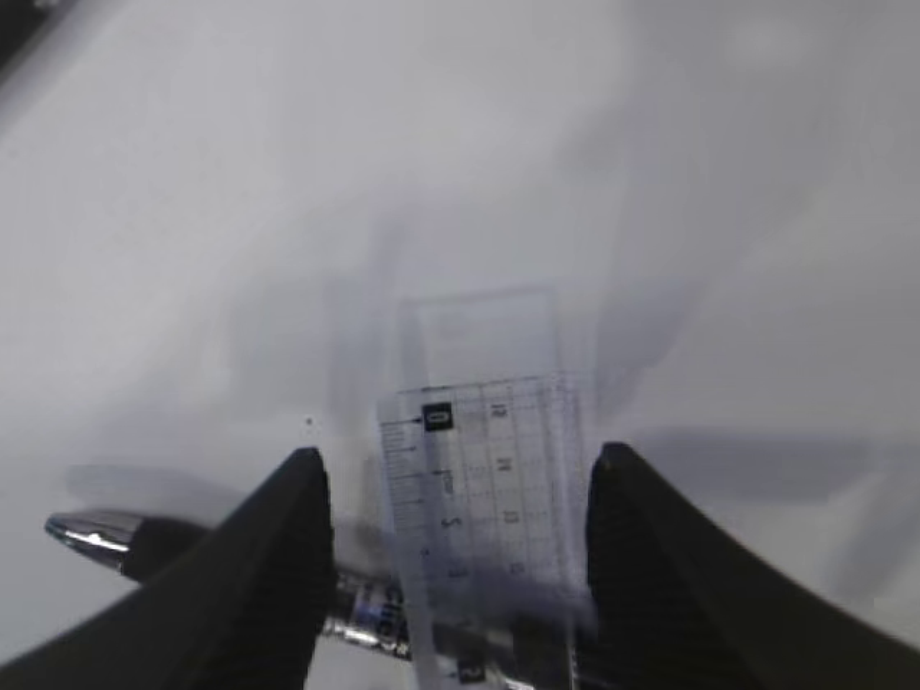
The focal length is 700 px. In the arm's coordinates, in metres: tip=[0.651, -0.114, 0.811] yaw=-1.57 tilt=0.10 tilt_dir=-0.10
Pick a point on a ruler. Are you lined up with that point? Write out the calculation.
Ruler: at (483, 475)
Going straight down, the gripper lands at: (454, 425)
Error right in the image ≈ 0.006 m
Error up in the image ≈ -0.011 m
Image right, in the arm's axes = (cos(yaw), sin(yaw)) = (cos(-1.57), sin(-1.57)) = (0.001, -1.000)
Image up, in the arm's axes = (-sin(yaw), cos(yaw)) = (1.000, 0.001)
Move = error right × image right + error up × image up = 0.006 × (0.001, -1.000) + (-0.011) × (1.000, 0.001) = (-0.011, -0.006) m
Target = tip + move = (0.651, -0.114) + (-0.011, -0.006) = (0.640, -0.120) m
Distance to move = √((-0.011)² + (-0.006)²) = 0.013 m
Lined up (within 0.02 m)? 0.013 < 0.02, so yes
